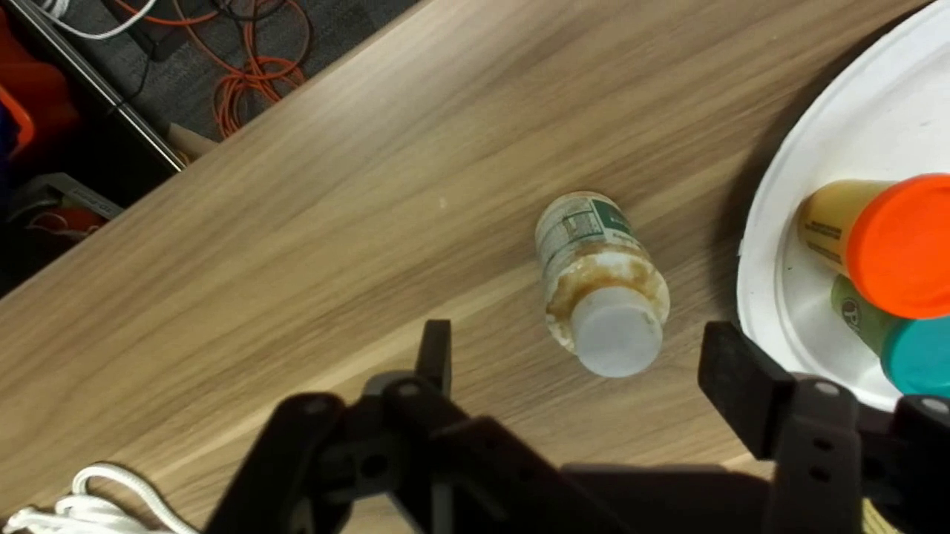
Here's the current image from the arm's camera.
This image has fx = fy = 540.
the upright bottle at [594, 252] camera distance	7.0 inches
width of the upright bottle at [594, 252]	1.6 inches
